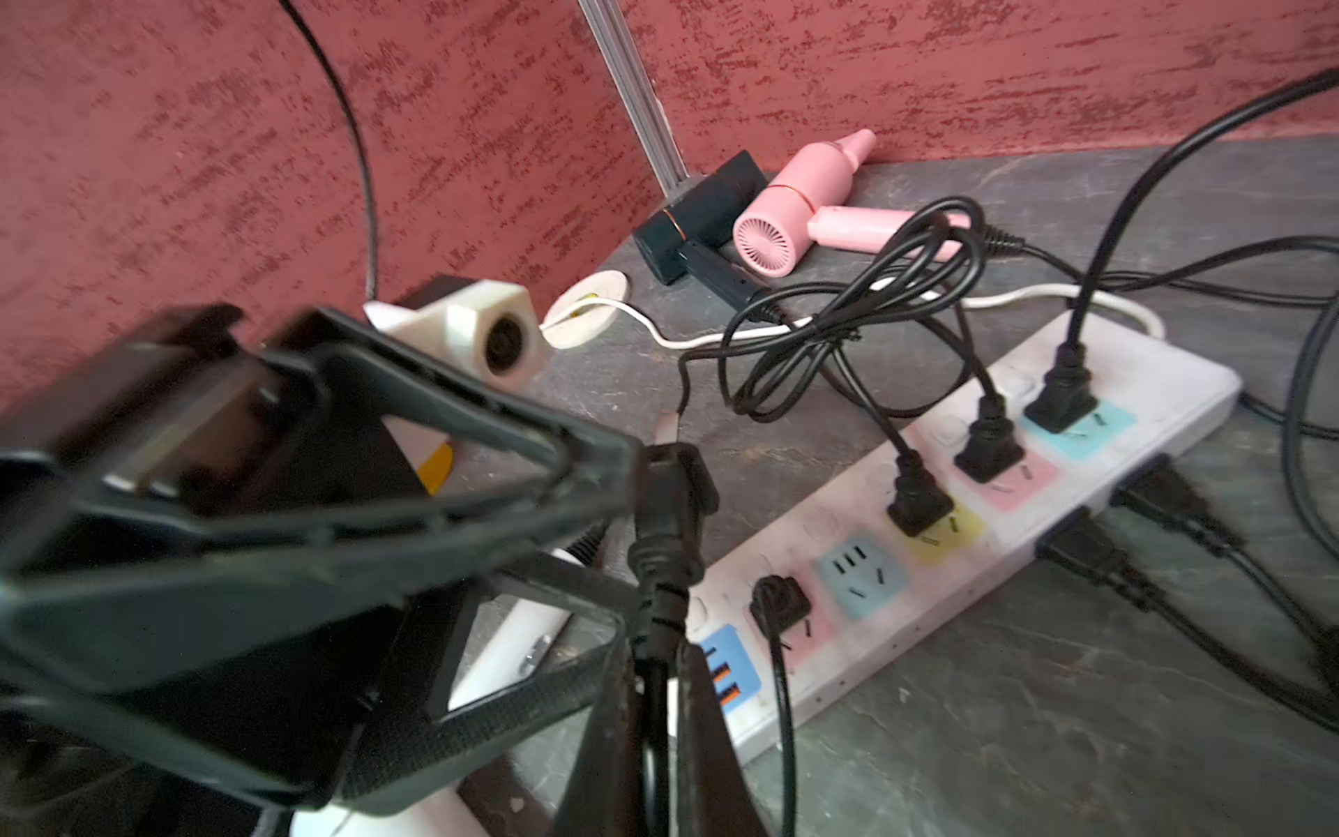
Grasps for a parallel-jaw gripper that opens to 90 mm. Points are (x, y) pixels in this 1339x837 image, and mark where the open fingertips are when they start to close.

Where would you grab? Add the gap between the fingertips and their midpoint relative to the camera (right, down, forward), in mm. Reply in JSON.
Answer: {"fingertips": [[756, 666], [830, 672]], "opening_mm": 33, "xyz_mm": [59, 108, 210]}

